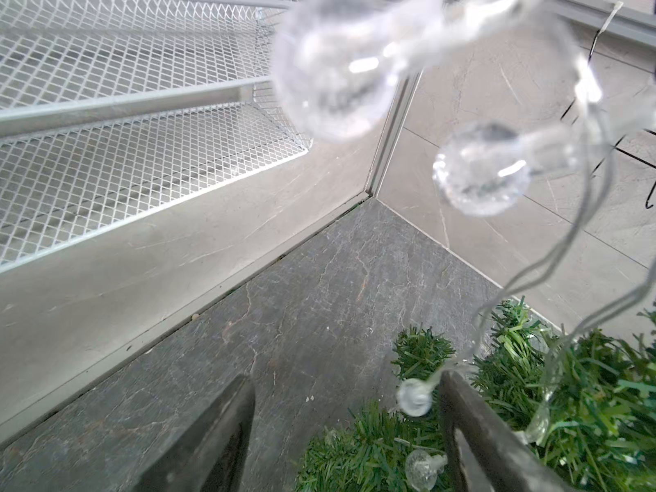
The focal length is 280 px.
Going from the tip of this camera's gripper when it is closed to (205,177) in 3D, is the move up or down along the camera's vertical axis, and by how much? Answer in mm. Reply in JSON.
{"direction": "up", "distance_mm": 102}

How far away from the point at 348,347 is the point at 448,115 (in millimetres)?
515

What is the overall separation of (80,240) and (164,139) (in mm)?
116

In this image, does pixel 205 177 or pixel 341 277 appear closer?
pixel 205 177

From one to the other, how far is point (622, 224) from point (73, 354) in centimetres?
90.0

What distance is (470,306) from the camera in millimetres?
574

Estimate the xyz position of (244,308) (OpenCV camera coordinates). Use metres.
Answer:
(-0.140, 0.098, 0.483)

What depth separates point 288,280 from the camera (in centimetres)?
53.4

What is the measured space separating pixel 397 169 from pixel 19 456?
786 mm

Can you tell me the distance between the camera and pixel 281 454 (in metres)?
0.364

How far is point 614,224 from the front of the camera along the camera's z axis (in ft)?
1.601

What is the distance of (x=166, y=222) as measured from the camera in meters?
0.364

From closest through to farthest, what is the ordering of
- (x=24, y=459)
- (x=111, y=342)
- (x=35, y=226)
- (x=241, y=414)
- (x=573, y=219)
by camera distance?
(x=241, y=414) < (x=35, y=226) < (x=24, y=459) < (x=111, y=342) < (x=573, y=219)

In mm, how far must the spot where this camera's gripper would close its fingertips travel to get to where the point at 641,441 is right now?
110

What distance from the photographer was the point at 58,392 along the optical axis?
37.2 centimetres

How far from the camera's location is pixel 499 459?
0.065m

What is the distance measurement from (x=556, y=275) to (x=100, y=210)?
2.605 feet

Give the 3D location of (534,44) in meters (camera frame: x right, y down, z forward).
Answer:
(0.367, -0.334, 0.450)

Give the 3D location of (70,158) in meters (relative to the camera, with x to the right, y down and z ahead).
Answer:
(-0.193, -0.062, 0.219)

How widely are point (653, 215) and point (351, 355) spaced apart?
1.911ft

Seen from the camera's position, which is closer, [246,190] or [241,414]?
[241,414]

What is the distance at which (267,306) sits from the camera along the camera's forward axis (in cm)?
49.3

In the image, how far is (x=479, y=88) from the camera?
0.535m

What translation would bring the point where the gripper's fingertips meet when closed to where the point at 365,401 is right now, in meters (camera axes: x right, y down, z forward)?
(0.051, 0.172, 0.323)

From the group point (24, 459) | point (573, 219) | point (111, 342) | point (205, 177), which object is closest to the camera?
point (205, 177)

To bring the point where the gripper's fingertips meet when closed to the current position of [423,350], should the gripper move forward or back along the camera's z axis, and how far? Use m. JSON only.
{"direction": "forward", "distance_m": 0.138}

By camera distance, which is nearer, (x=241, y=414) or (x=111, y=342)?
(x=241, y=414)
